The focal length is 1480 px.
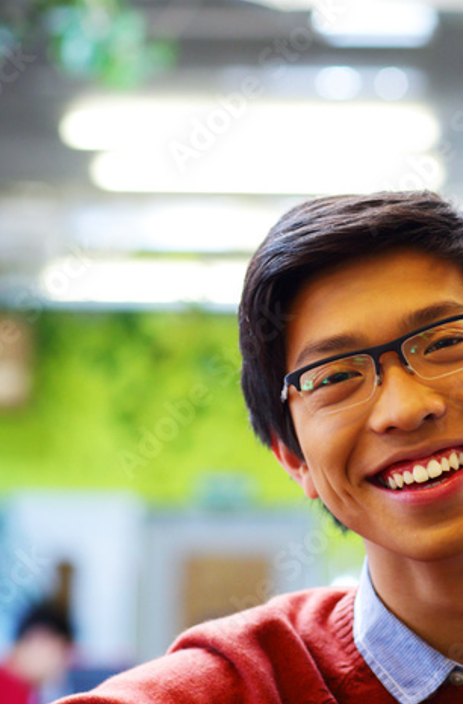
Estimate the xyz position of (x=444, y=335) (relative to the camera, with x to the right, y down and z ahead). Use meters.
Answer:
(0.20, -0.02, 1.38)

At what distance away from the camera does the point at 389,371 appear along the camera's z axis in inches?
53.8

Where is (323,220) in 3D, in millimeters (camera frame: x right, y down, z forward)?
(87, -125, 1408)

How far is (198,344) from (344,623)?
664cm

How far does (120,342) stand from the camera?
8.24m

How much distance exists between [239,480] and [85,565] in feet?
4.09

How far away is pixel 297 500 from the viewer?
794 centimetres

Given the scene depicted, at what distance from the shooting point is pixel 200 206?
5.83m

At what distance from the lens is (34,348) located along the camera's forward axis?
27.3ft

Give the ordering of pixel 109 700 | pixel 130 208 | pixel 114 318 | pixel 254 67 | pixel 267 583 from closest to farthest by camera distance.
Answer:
pixel 109 700
pixel 254 67
pixel 130 208
pixel 267 583
pixel 114 318

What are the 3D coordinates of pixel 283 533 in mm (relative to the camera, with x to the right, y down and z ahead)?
(247, 860, 6981)

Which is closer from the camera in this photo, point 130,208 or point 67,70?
point 67,70

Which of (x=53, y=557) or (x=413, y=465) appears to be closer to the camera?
(x=413, y=465)

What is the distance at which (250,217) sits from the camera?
5874 mm

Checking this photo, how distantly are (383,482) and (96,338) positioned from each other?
7.02 m

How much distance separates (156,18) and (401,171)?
942 millimetres

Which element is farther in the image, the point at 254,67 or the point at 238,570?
the point at 238,570

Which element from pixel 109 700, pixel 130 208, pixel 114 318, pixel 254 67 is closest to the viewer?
pixel 109 700

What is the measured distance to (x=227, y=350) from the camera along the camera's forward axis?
26.8ft

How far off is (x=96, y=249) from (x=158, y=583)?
183 cm

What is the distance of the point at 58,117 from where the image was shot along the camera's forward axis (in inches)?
190

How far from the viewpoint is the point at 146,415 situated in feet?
27.1

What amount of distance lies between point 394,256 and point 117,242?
470 centimetres
